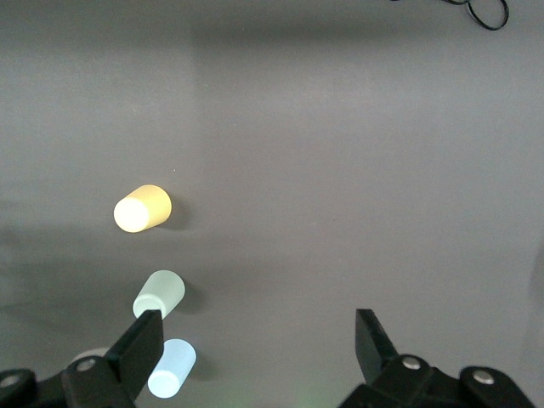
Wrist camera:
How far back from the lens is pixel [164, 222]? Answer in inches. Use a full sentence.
Along the camera's viewing axis, pixel [164, 222] is 24 inches out.
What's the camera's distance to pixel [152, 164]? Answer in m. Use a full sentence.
Looking through the camera, pixel [152, 164] is about 0.59 metres away.
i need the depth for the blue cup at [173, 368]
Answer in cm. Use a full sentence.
The estimated depth of the blue cup at [173, 368] from the camera is 59 centimetres.
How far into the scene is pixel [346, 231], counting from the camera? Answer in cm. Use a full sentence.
Pixel [346, 231] lies at roughly 61 centimetres from the camera.
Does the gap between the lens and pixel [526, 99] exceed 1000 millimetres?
No.
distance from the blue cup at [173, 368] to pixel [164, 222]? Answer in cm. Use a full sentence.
The actual distance between the blue cup at [173, 368] and pixel [164, 222] is close to 27 centimetres.
